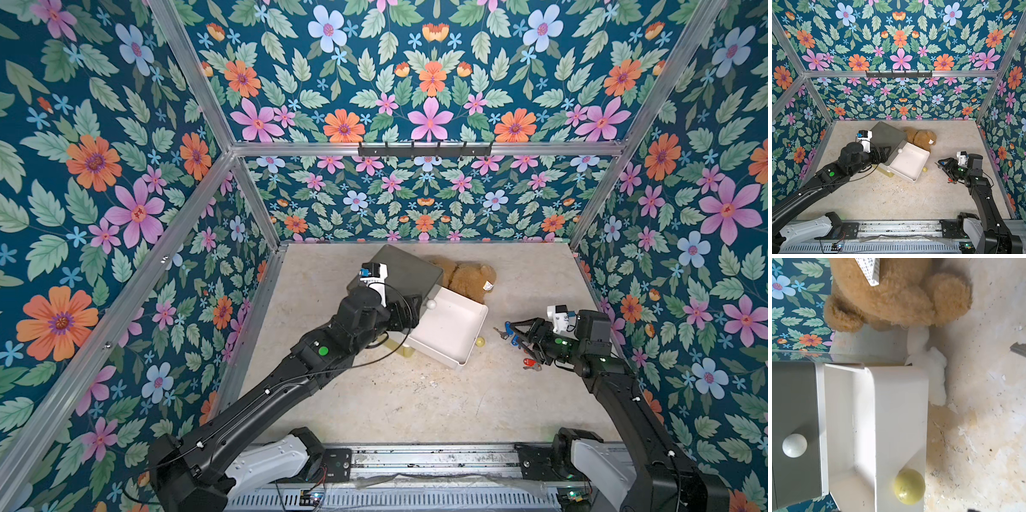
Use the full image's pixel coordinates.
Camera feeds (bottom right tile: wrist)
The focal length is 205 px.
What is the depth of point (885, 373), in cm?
17.1
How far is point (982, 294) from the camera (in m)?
0.215
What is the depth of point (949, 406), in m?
0.268
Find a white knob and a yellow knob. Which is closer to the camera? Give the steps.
White knob: pixel (794, 446), depth ≈ 26.7 cm
Yellow knob: pixel (908, 487), depth ≈ 17.9 cm
Comparison: 17.9 < 26.7
Closer to the camera: yellow knob
